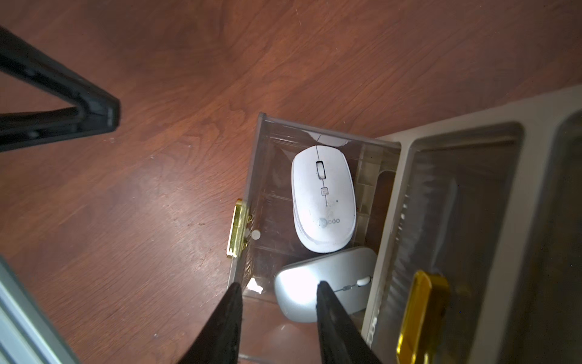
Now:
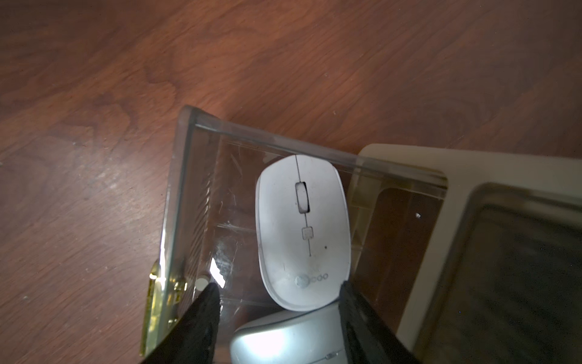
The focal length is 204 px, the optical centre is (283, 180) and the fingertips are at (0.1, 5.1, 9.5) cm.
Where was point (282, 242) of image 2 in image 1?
[308, 198]
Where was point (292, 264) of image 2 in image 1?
[315, 211]
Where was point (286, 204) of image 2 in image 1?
[310, 174]
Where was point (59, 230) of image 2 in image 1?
[176, 198]
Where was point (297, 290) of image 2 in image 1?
[319, 229]
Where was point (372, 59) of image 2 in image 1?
[368, 86]
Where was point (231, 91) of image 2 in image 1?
[277, 112]
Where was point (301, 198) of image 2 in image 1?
[319, 170]
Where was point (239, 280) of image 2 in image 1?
[281, 239]
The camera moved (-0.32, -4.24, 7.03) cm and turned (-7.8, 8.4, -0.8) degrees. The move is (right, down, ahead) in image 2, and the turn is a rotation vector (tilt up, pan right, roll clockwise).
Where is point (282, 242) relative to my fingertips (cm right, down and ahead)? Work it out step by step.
Match in image 1: (308, 198)
Lens distortion: small
Without the rotation = (308, 198) rotated by (7.8, -8.4, 0.8) degrees = (278, 170)
Shift in y = 170 - 242 = -72 px
Pixels from centre = 170 - 180 = -10 px
Depth = (focal length · move down - pixels from centre · move ahead) / shift = (204 · (-4.24) - (-10) · 7.03) / (-72) = (-864.96 - (-70.3)) / (-72) = -794.66 / (-72) = 11.0 cm
Right of the camera ≈ -0.1 cm
Down from the camera ≈ 3.1 cm
From the fingertips = (right, down, depth) - fingertips = (-0.1, 3.1, 11.0) - (0.1, 5.1, 9.5) = (-0.2, -2.0, 1.5) cm
If I closed now, would that point be between the fingertips? no
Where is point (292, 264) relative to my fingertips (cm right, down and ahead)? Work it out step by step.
Match in image 1: (315, 211)
Lens distortion: small
Without the rotation = (315, 211) rotated by (7.8, -8.4, 0.8) degrees = (284, 183)
Shift in y = 183 - 264 = -81 px
Pixels from centre = 183 - 180 = 3 px
Depth = (focal length · move down - pixels from centre · move ahead) / shift = (204 · (-4.24) - 3 · 7.03) / (-81) = (-864.96 - 21.09) / (-81) = -886.05 / (-81) = 10.9 cm
Right of the camera ≈ 0.4 cm
Down from the camera ≈ 4.2 cm
From the fingertips = (right, down, depth) - fingertips = (0.4, 4.2, 10.9) - (0.1, 5.1, 9.5) = (0.3, -0.9, 1.4) cm
If I closed now, would that point be between the fingertips? no
